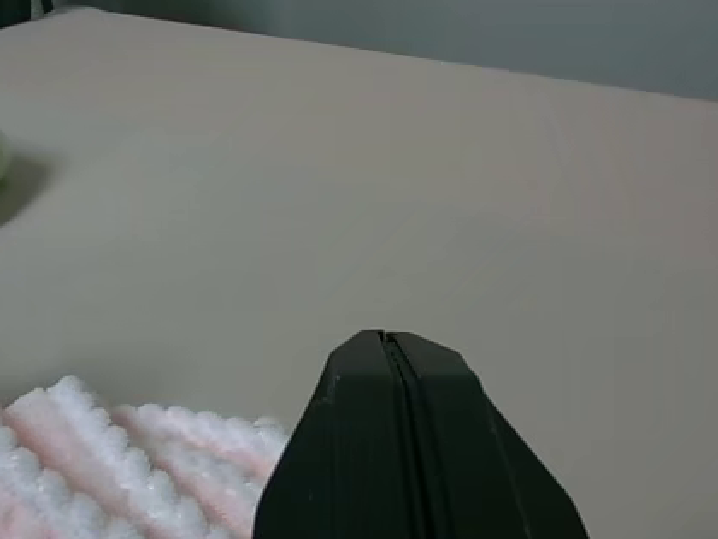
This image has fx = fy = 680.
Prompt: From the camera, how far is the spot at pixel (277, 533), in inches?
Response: 2.4 in.

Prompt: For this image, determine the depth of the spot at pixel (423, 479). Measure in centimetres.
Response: 6.4 cm.

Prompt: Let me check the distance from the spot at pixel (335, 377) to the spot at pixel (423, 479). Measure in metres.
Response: 0.016 m.

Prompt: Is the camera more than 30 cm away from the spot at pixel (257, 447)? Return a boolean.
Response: False

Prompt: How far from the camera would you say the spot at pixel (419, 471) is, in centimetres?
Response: 6.5 cm.

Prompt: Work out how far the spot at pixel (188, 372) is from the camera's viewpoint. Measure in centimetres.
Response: 22.8 cm.

